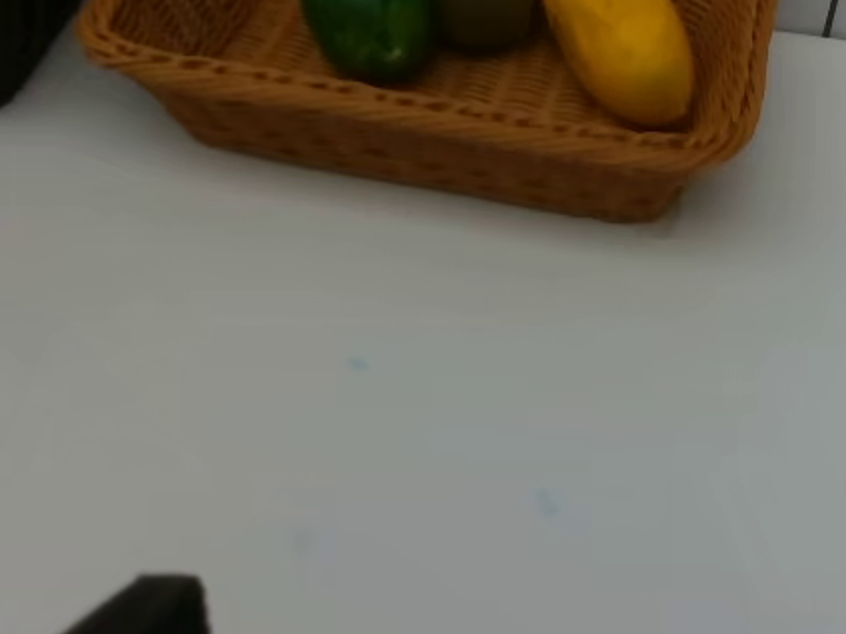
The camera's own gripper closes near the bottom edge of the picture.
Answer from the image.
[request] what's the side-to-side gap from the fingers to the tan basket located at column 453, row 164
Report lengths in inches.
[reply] Close to 2.1 in to the left.
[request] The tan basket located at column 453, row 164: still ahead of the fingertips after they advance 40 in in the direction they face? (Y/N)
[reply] N
